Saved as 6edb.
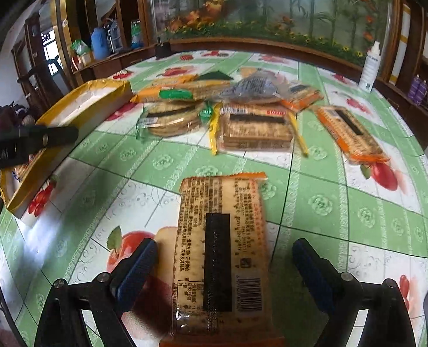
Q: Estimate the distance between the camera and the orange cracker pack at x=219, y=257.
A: About 3.7 in.
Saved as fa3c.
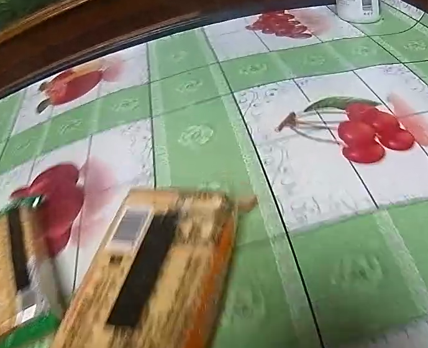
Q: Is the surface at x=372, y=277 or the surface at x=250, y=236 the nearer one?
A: The surface at x=372, y=277.
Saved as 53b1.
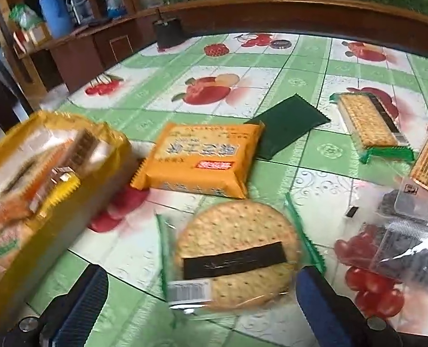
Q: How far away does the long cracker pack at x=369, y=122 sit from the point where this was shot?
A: About 8.5 in.
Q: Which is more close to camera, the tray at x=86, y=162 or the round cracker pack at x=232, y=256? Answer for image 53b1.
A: The round cracker pack.
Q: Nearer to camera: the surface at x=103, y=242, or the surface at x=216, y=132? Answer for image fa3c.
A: The surface at x=103, y=242.
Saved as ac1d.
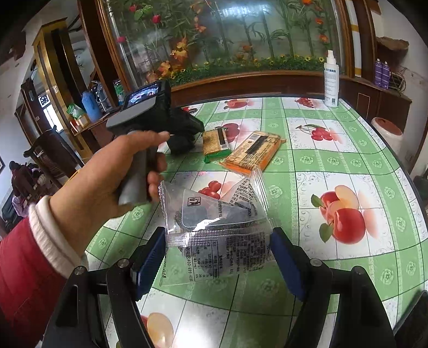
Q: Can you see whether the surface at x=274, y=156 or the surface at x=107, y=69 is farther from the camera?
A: The surface at x=107, y=69.
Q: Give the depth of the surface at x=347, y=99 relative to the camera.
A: About 32.9 in.
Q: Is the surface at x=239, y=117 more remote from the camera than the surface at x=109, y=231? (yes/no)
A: Yes.
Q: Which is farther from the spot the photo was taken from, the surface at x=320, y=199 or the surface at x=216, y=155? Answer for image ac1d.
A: The surface at x=216, y=155.
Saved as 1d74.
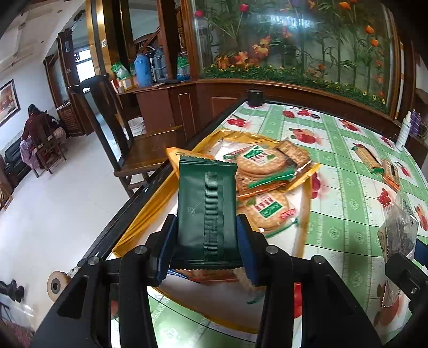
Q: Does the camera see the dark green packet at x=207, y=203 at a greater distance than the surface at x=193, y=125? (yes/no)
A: No.
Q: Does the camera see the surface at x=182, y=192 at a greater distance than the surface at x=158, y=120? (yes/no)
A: No.
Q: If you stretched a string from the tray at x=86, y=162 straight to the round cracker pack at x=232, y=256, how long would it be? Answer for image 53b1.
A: About 5.2 in.
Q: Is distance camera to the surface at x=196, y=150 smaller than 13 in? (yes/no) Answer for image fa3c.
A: Yes.
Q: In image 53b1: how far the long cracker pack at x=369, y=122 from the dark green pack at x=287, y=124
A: About 3.1 in.
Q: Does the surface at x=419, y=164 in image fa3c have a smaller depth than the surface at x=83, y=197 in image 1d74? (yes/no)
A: Yes.
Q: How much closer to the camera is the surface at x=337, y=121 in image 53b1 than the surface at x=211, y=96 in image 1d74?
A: 40.3 in.
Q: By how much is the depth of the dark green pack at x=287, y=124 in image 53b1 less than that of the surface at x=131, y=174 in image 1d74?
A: 21.3 in.
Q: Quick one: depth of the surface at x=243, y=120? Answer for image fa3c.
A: About 9.5 in.
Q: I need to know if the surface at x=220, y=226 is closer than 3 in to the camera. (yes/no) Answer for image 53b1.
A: No.
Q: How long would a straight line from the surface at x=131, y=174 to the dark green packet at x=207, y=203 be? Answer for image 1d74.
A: About 30.5 in.
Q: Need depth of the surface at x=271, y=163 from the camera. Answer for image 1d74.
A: About 8.4 in.
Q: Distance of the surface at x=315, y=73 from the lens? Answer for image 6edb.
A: About 15.1 in.
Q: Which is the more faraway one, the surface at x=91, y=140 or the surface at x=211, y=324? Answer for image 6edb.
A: The surface at x=91, y=140.
